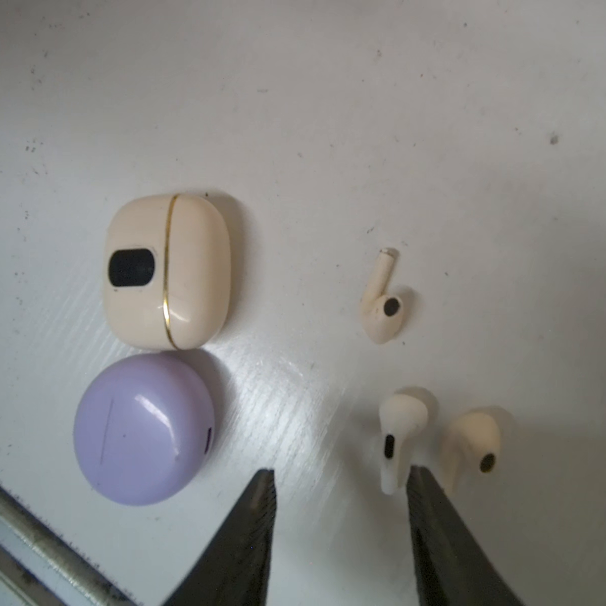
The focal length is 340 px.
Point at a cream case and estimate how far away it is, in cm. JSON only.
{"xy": [169, 247], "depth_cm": 11.6}
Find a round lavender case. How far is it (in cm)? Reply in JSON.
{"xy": [145, 413], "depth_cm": 11.6}
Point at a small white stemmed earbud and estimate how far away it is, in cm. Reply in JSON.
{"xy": [472, 438], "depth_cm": 11.6}
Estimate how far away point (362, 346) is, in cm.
12.7
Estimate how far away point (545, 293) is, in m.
0.120
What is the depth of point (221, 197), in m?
0.139
